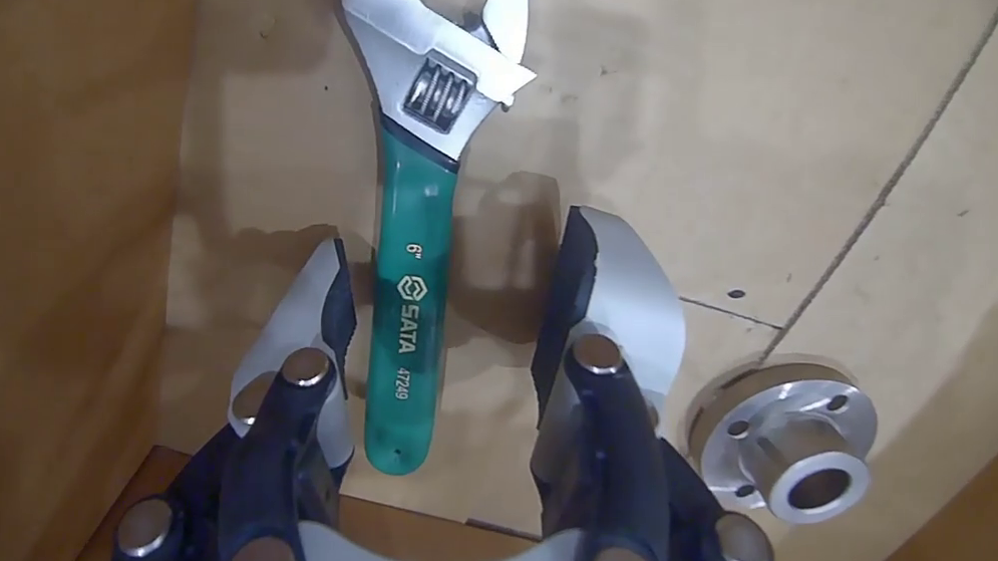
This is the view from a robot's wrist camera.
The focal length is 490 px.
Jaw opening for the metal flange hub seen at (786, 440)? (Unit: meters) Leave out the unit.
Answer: 0.060
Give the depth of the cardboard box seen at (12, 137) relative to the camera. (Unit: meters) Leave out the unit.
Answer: 0.068
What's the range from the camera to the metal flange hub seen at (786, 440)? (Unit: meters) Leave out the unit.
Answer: 0.138
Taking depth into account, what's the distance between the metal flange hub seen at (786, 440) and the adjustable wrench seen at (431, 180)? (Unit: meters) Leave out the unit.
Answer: 0.130
